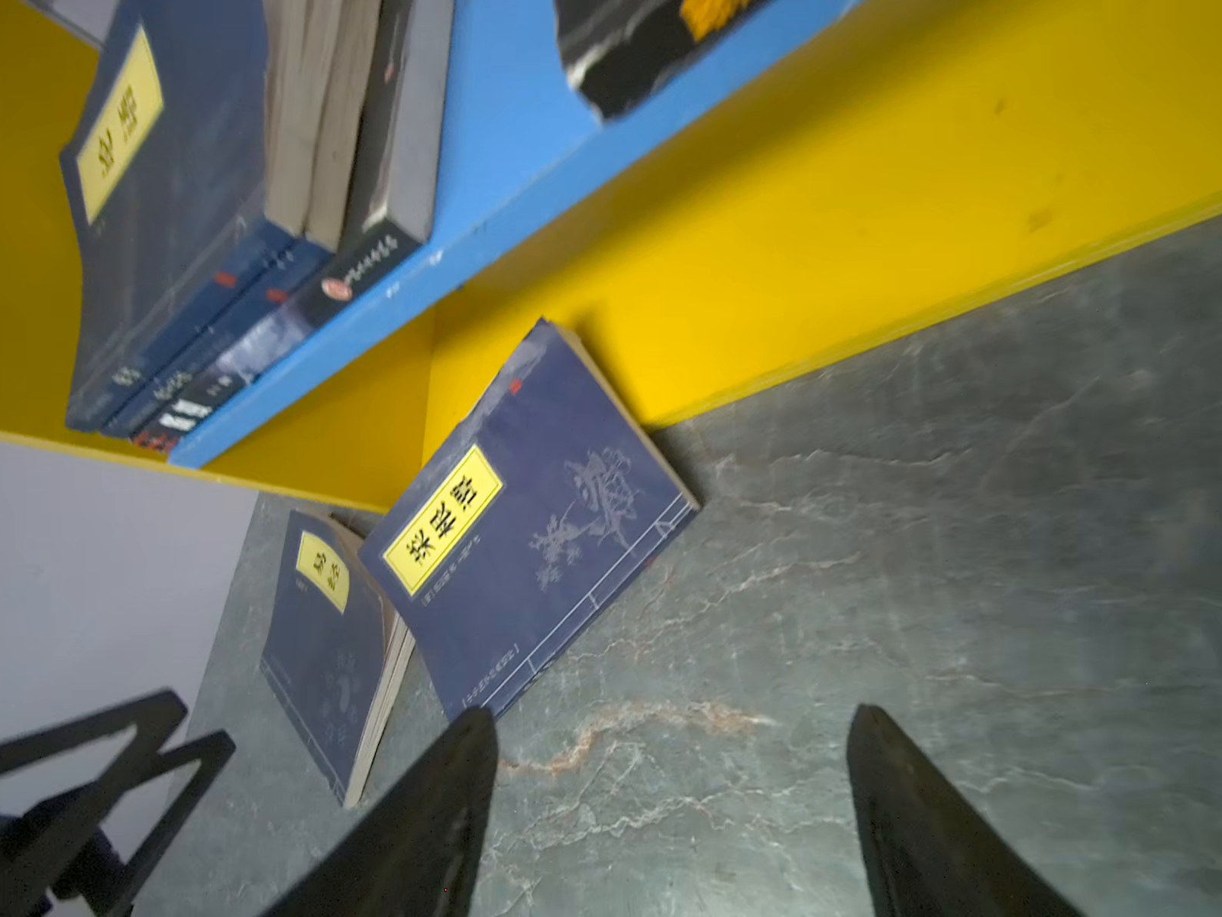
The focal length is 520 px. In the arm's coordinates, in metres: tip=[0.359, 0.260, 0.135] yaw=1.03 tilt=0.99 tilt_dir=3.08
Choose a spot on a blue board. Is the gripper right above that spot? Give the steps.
Blue board: at (527, 154)
Going straight down, the gripper lands at: (851, 693)
Gap right in the picture ≈ -0.026 m
Gap up in the picture ≈ 0.128 m
Picture right, in the arm's axes = (cos(yaw), sin(yaw)) = (cos(1.03), sin(1.03)) = (0.515, 0.857)
Picture up, in the arm's axes = (-sin(yaw), cos(yaw)) = (-0.857, 0.515)
Move = gap right × picture right + gap up × picture up = -0.026 × (0.515, 0.857) + 0.128 × (-0.857, 0.515) = (-0.123, 0.044) m
Goal = tip + move = (0.359, 0.260) + (-0.123, 0.044) = (0.236, 0.304) m
Length of the move = √((-0.123)² + 0.044²) = 0.131 m
Lined up (within 0.02 m)? 0.131 ≥ 0.02, so no
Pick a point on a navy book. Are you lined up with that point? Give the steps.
Navy book: at (547, 498)
Going straight down, the gripper lands at: (851, 693)
Gap right in the picture ≈ -0.141 m
Gap up in the picture ≈ 0.086 m
Picture right, in the arm's axes = (cos(yaw), sin(yaw)) = (cos(1.03), sin(1.03)) = (0.515, 0.857)
Picture up, in the arm's axes = (-sin(yaw), cos(yaw)) = (-0.857, 0.515)
Move = gap right × picture right + gap up × picture up = -0.141 × (0.515, 0.857) + 0.086 × (-0.857, 0.515) = (-0.146, -0.077) m
Goal = tip + move = (0.359, 0.260) + (-0.146, -0.077) = (0.213, 0.183) m
Length of the move = √((-0.146)² + (-0.077)²) = 0.165 m
Lined up (within 0.02 m)? 0.165 ≥ 0.02, so no
